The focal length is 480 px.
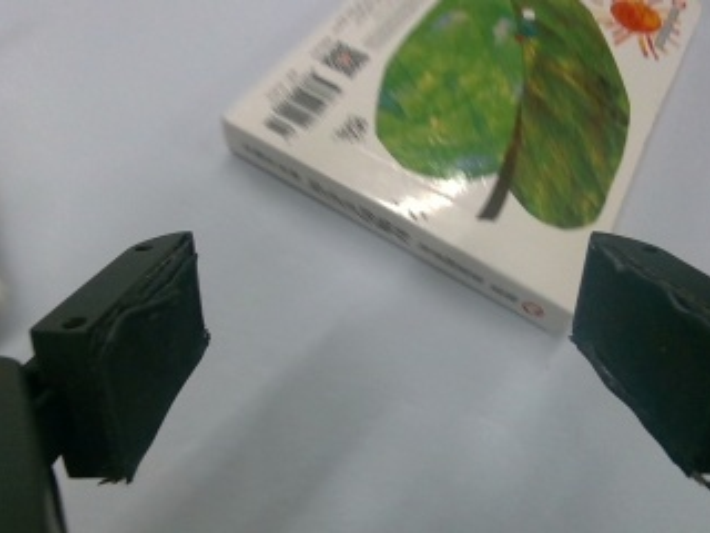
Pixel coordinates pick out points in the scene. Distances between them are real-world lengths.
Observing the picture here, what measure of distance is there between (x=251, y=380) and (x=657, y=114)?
0.190 meters

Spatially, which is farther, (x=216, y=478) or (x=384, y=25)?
(x=384, y=25)

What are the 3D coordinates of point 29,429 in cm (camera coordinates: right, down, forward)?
(-3.9, 2.0, 5.8)

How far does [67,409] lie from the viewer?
6.8 centimetres

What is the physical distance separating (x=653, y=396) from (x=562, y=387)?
2.78 inches

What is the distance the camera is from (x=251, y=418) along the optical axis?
0.138 metres

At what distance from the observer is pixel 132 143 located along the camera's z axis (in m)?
0.176

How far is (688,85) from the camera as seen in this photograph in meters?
0.204

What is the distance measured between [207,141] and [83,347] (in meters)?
0.128

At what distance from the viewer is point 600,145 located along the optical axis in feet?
0.557

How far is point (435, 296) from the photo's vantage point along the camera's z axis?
157mm

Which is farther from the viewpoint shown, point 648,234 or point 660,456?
point 648,234

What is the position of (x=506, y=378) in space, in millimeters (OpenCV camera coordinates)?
(46, 34, 146)

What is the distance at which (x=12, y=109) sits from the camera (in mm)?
180

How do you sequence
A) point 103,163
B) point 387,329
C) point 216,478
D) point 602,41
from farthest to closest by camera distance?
point 602,41 > point 103,163 > point 387,329 > point 216,478

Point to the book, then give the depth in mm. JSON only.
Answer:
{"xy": [467, 143], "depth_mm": 165}

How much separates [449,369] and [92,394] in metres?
0.104

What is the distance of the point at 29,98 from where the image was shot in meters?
0.182
